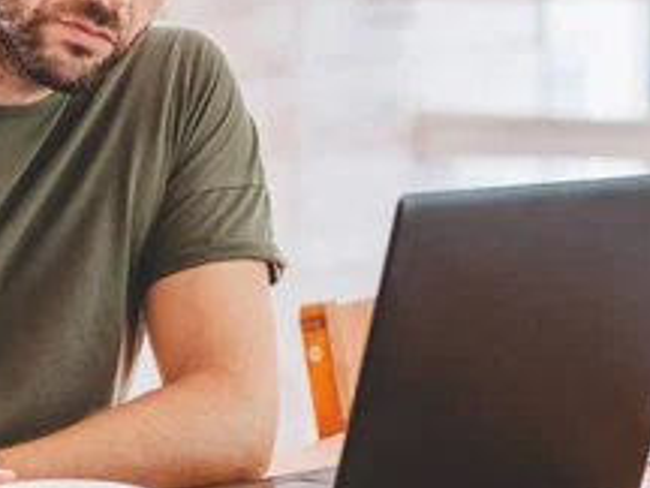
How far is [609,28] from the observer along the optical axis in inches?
198

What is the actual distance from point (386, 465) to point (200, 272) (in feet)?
2.17

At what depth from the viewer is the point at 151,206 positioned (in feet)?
7.51

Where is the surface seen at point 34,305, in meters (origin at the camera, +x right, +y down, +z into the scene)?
(-0.25, 0.05, 2.20)

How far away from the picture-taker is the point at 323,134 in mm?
4470

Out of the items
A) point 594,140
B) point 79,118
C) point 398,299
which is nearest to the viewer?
point 398,299

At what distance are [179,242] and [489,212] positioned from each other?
2.27 ft

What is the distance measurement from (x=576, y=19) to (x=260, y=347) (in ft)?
9.44

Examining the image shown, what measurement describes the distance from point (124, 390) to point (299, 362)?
82.5 inches

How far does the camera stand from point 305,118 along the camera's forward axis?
14.5ft

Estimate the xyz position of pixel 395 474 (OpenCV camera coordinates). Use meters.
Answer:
(0.04, 0.15, 1.65)

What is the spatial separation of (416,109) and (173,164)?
2.46 m

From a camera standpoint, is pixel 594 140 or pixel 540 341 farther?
pixel 594 140

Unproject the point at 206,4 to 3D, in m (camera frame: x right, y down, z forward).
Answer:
(-0.19, -0.38, 4.09)

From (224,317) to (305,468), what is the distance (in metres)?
0.22

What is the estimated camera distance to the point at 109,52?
7.02 feet

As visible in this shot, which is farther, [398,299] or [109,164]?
[109,164]

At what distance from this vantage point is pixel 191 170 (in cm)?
231

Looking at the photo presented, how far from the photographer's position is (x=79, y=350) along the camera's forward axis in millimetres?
2212

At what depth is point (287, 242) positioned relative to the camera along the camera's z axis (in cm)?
438

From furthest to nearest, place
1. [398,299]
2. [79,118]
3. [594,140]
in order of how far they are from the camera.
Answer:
[594,140] > [79,118] > [398,299]

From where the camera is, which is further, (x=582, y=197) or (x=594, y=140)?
(x=594, y=140)

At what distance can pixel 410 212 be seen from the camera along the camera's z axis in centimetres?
156
